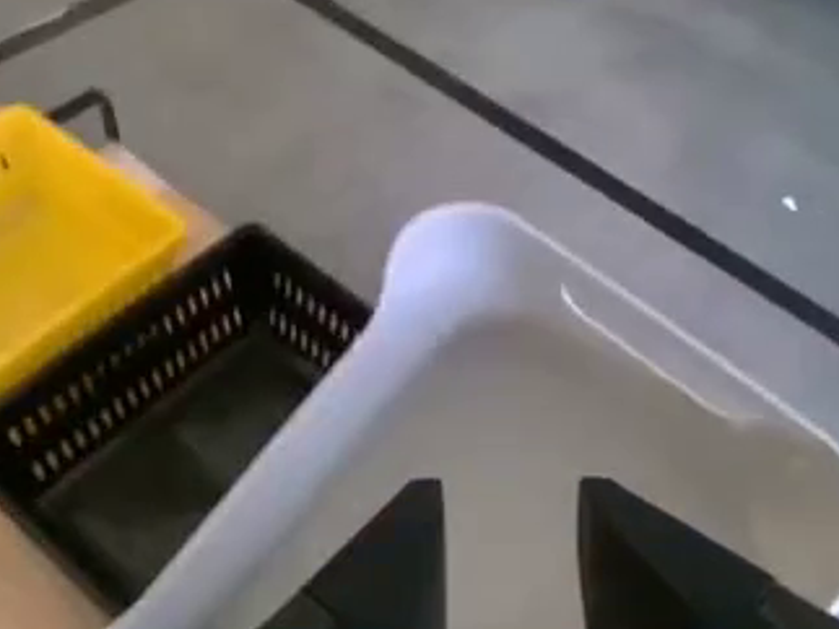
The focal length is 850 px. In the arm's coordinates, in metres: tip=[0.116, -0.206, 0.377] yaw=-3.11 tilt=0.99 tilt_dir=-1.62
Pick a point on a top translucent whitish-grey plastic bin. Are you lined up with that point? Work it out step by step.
Top translucent whitish-grey plastic bin: at (515, 385)
Where the gripper would land if lowered vertically: below the image
Error right in the image ≈ 0.035 m
Error up in the image ≈ 0.124 m
Image right, in the arm's axes = (cos(yaw), sin(yaw)) = (cos(-3.11), sin(-3.11)) = (-1.000, -0.032)
Image up, in the arm's axes = (-sin(yaw), cos(yaw)) = (0.032, -1.000)
Move = error right × image right + error up × image up = 0.035 × (-1.000, -0.032) + 0.124 × (0.032, -1.000) = (-0.031, -0.125) m
Target = tip + move = (0.116, -0.206) + (-0.031, -0.125) = (0.085, -0.331) m
Distance to move = √((-0.031)² + (-0.125)²) = 0.129 m
Lined up (within 0.02 m)? 0.129 ≥ 0.02, so no
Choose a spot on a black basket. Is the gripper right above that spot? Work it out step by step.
Black basket: at (115, 443)
Where the gripper would land if lowered vertically: below the image
Error right in the image ≈ -0.124 m
Error up in the image ≈ 0.149 m
Image right, in the arm's axes = (cos(yaw), sin(yaw)) = (cos(-3.11), sin(-3.11)) = (-1.000, -0.032)
Image up, in the arm's axes = (-sin(yaw), cos(yaw)) = (0.032, -1.000)
Move = error right × image right + error up × image up = -0.124 × (-1.000, -0.032) + 0.149 × (0.032, -1.000) = (0.129, -0.145) m
Target = tip + move = (0.116, -0.206) + (0.129, -0.145) = (0.245, -0.351) m
Distance to move = √(0.129² + (-0.145)²) = 0.194 m
Lined up (within 0.02 m)? 0.194 ≥ 0.02, so no
